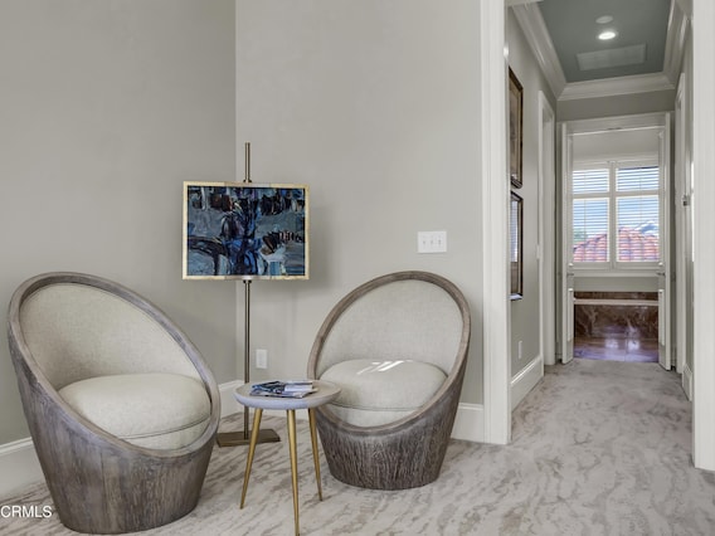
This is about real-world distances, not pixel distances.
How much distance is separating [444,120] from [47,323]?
6.97 ft

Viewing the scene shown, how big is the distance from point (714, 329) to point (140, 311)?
8.01ft

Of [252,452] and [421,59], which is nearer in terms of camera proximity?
[252,452]

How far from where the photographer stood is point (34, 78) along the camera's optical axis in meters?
2.38

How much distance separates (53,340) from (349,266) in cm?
161

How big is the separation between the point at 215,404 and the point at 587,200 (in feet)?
23.8

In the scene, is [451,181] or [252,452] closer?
[252,452]

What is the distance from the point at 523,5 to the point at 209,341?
3.10 m

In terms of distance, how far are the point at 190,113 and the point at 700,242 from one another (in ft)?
8.62

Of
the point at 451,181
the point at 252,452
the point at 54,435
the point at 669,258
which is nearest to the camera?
the point at 54,435

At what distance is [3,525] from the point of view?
1.92 meters

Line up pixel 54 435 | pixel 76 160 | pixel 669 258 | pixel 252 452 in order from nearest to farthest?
pixel 54 435, pixel 252 452, pixel 76 160, pixel 669 258

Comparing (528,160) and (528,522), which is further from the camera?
(528,160)

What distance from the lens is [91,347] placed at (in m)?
2.25

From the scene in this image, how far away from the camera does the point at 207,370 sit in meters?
2.23

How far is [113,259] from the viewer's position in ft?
9.03

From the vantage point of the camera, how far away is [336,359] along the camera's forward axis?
270cm

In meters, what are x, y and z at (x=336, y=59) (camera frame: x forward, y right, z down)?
(3.34, -0.12, -1.20)

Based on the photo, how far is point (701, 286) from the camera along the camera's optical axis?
8.44ft

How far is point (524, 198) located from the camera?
445 cm

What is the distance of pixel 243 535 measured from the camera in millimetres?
1859

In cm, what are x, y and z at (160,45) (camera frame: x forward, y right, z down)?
(304, -104, -117)

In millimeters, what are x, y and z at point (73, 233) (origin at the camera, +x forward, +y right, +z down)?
(2542, -1257, -153)
